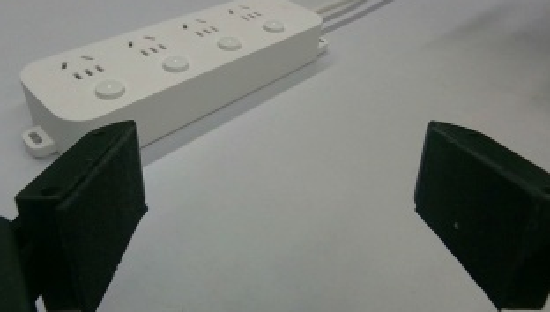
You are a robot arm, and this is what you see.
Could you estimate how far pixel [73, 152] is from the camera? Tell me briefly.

Roughly 8.7cm from the viewpoint.

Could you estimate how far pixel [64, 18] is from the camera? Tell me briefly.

Roughly 31.5cm from the viewpoint.

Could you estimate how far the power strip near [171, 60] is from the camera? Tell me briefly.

Roughly 22.0cm from the viewpoint.

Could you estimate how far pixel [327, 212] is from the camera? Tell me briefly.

Roughly 19.2cm from the viewpoint.

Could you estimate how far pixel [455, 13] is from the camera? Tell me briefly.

Roughly 41.5cm from the viewpoint.

